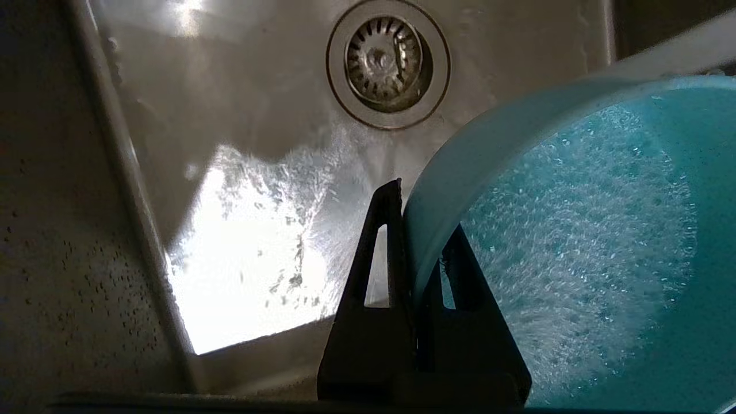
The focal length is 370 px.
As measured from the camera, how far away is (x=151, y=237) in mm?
309

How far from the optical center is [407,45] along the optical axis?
340 mm

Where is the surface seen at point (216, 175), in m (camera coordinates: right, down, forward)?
(-0.131, -0.033, 0.317)

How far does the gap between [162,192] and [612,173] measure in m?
0.31

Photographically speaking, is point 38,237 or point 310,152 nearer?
point 38,237

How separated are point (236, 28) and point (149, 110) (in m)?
0.10

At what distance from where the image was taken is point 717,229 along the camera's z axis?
0.12 meters

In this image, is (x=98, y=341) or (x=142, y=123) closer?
(x=98, y=341)

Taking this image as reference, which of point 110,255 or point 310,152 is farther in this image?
point 310,152

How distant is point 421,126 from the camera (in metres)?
0.35

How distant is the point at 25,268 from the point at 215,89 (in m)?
0.19

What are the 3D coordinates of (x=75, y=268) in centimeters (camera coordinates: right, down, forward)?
(-17.2, 3.2, 21.4)

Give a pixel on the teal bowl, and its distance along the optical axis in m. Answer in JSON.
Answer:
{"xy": [574, 229], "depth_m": 0.144}

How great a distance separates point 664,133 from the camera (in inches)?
4.66

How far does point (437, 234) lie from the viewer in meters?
0.09

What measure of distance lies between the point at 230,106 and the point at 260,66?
0.04m

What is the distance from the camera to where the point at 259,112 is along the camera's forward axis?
31.8 centimetres

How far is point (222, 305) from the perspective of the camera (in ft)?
1.08
